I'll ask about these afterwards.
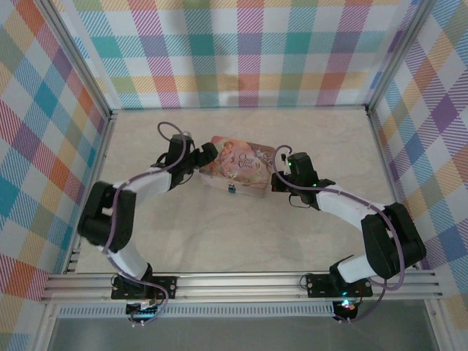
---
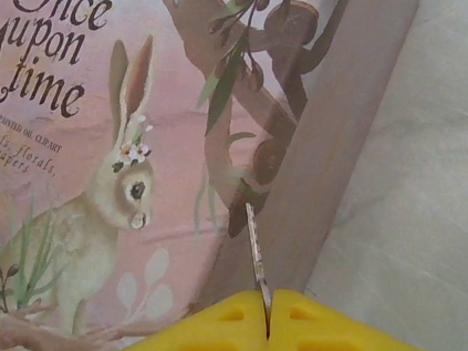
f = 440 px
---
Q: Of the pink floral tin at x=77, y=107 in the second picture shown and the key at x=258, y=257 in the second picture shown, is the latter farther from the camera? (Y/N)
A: N
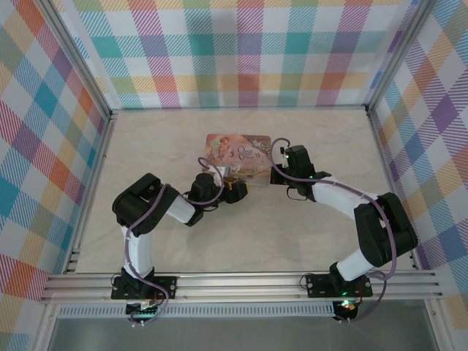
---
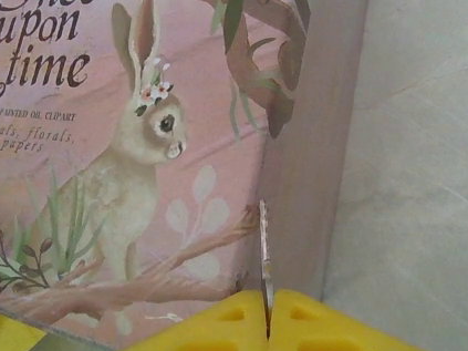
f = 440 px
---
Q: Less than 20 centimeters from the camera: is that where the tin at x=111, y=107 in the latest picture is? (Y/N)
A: Y
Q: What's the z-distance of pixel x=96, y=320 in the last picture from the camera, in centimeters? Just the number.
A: 11.0
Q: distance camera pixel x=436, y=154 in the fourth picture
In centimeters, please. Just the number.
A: 16.2
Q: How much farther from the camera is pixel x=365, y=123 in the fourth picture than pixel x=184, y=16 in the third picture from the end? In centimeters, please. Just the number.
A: 6.0
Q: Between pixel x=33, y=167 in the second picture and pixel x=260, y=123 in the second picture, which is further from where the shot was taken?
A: pixel x=33, y=167 in the second picture
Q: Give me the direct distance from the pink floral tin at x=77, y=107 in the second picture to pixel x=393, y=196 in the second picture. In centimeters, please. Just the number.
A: 11.6
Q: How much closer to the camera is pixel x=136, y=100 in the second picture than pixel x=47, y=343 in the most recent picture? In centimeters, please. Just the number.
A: 11.1
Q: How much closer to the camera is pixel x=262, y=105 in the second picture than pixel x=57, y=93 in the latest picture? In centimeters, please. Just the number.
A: 2.9
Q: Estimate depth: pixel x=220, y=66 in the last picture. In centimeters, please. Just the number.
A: 10.9
